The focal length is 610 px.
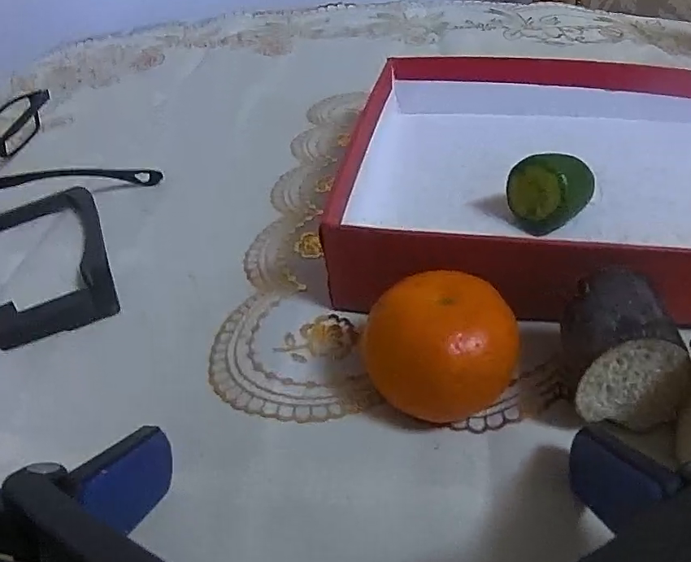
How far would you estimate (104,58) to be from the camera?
21.68 inches

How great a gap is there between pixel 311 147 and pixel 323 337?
6.05 inches

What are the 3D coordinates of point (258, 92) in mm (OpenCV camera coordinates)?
(-61, -129, 401)

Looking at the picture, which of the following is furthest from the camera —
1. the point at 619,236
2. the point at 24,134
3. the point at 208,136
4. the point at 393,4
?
the point at 393,4

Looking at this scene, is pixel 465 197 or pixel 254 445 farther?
pixel 465 197

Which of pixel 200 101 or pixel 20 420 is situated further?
pixel 200 101

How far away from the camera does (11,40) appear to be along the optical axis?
2.784 feet

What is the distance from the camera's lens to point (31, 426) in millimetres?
172

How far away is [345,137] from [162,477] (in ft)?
0.764

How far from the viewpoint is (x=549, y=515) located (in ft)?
0.443

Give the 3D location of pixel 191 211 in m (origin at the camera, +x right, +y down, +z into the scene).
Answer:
(-0.071, -0.032, 0.274)

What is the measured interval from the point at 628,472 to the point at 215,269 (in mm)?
171

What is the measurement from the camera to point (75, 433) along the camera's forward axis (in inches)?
6.65

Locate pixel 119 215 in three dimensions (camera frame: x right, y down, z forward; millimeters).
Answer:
(-110, -31, 279)

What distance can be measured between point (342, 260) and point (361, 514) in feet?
0.265

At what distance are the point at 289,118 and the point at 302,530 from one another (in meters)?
0.271

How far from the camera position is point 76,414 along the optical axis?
0.176 m

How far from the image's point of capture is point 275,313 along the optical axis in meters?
0.207

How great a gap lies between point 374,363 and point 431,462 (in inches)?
1.19

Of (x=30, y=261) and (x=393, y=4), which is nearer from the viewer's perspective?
(x=30, y=261)

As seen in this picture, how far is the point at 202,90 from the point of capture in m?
0.418

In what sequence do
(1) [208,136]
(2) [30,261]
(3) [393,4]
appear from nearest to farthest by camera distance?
(2) [30,261] → (1) [208,136] → (3) [393,4]

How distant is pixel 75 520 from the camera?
77mm
